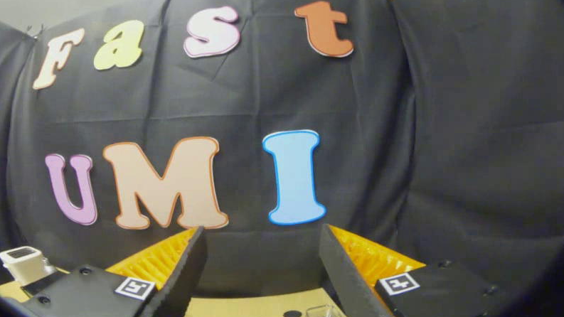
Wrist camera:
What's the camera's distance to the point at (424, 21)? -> Close to 0.586 meters.
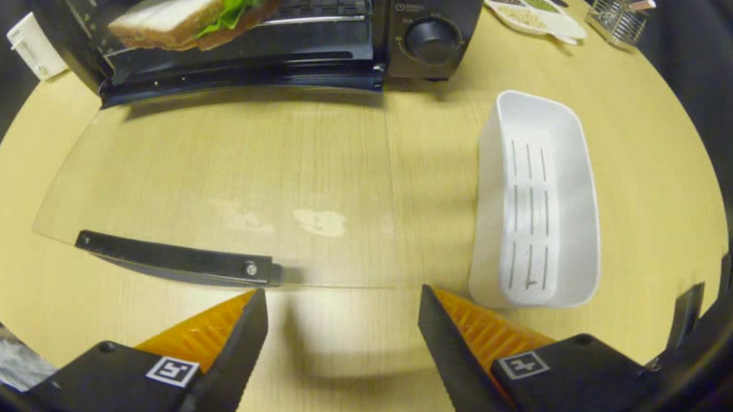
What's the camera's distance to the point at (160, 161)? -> Close to 0.204 meters.
